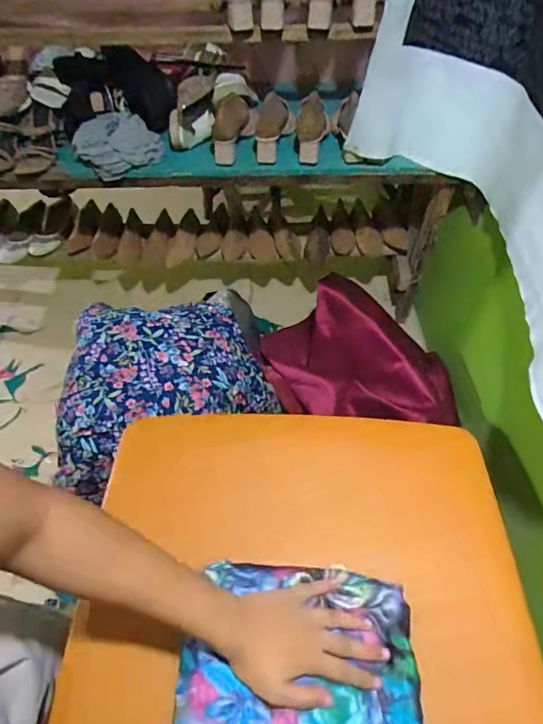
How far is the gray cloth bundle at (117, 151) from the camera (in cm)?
117.4
